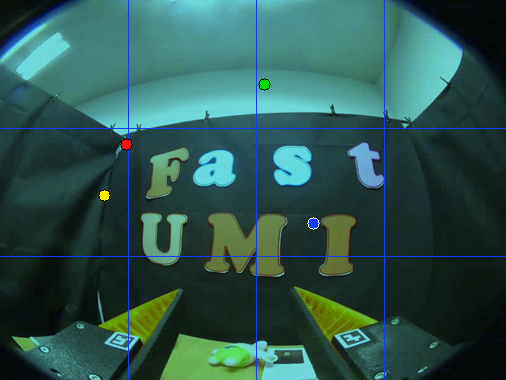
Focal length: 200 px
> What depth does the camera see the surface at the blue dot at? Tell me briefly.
Approximately 86.8 cm.
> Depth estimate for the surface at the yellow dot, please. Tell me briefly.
Roughly 110.3 cm.
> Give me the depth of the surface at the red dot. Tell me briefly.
Looks like 132.7 cm.
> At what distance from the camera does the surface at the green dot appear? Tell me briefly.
About 191.9 cm from the camera.
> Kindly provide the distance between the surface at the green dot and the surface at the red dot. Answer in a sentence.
I'd say 152.6 cm.
